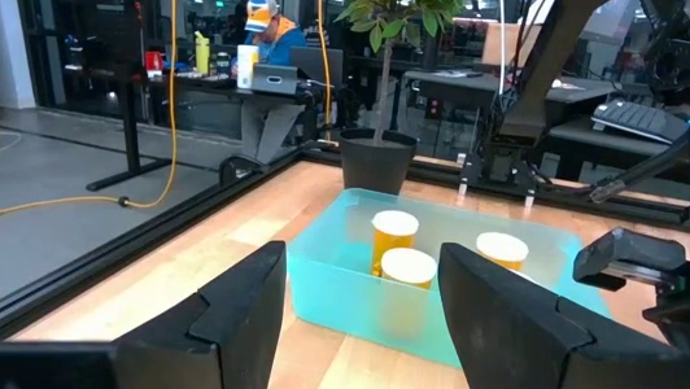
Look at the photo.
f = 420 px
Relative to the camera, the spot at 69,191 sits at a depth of 269 cm.
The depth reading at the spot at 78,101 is 470 cm.
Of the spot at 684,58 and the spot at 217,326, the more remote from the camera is the spot at 684,58.
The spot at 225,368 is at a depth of 6 cm.
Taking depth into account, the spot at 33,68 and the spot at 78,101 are 56 cm apart.
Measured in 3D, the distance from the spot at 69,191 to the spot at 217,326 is 319 cm.
